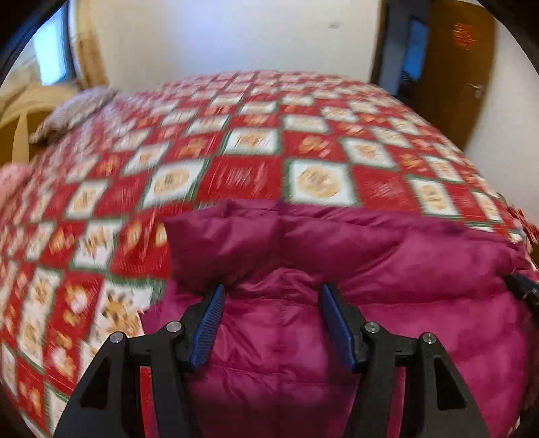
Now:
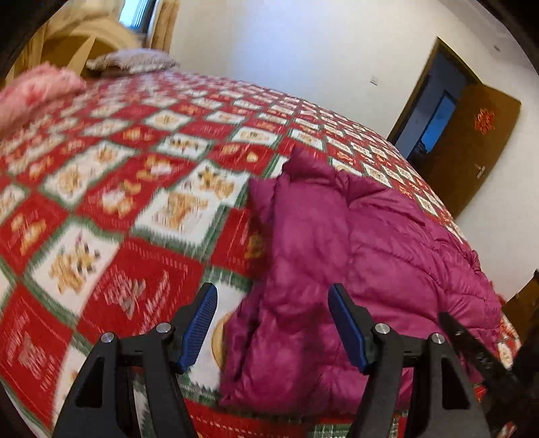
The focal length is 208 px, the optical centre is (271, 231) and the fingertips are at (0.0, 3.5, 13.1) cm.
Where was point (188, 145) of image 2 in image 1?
[97, 244]
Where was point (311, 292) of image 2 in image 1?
out of view
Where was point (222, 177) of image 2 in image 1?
[128, 302]
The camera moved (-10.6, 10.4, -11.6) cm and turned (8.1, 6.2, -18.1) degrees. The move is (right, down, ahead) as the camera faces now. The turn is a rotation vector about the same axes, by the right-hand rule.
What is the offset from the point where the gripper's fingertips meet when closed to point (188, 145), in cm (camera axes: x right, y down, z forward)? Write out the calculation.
Match in image 1: (97, 244)
Lens distortion: too large to triangulate
Estimated depth: about 28.9 cm
Right of the camera: about -13.2 cm
Down from the camera: about -13.7 cm
From the fingertips = (right, down, depth) - fingertips = (-13.2, -13.7, 28.9) - (0.0, 3.5, 13.1) = (-13.2, -17.2, 15.8) cm
Between the fingers? no
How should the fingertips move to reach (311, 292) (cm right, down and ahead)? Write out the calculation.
Match in image 1: out of view, so can't triangulate
Estimated depth: about 12.1 cm
Right of the camera: about 2.4 cm
Down from the camera: about 3.7 cm
From the fingertips = (right, down, depth) - fingertips = (2.4, 3.7, 12.1) - (0.0, 3.5, 13.1) = (2.4, 0.2, -1.0) cm
Between the fingers? maybe
